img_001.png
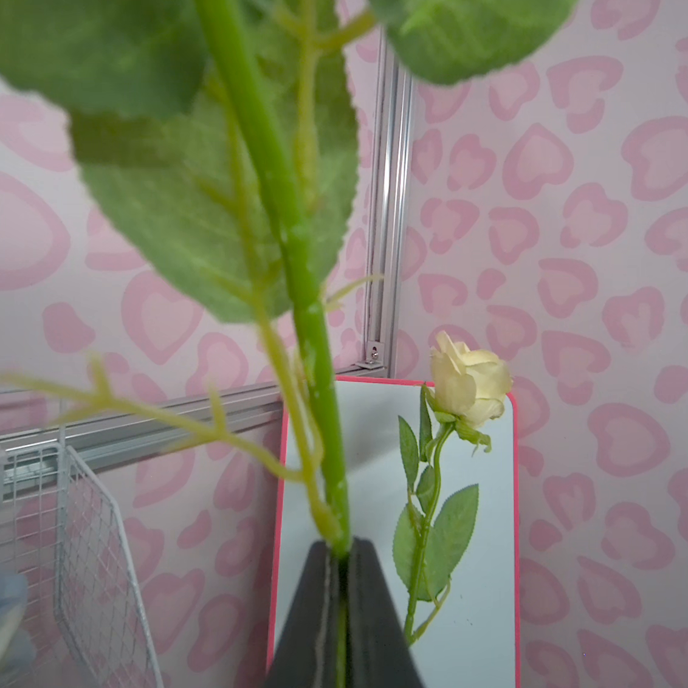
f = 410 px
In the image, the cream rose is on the right.
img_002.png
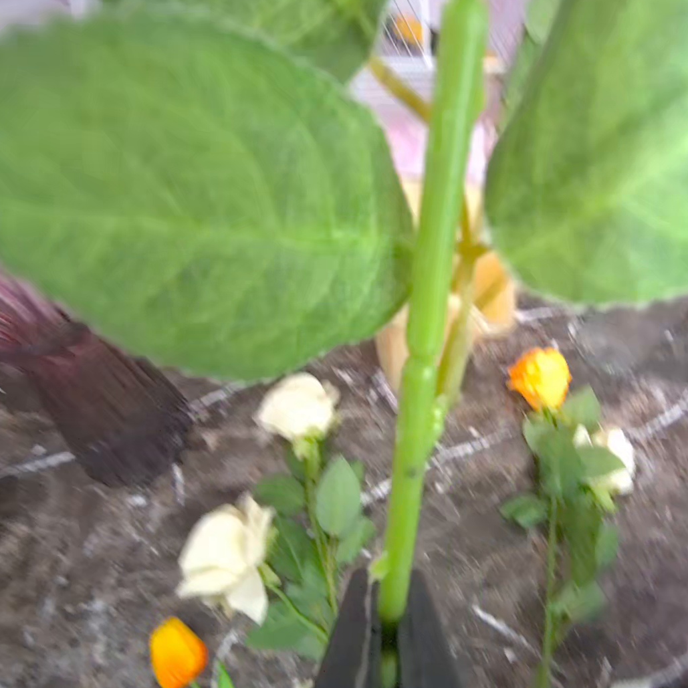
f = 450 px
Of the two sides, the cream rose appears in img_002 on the left.
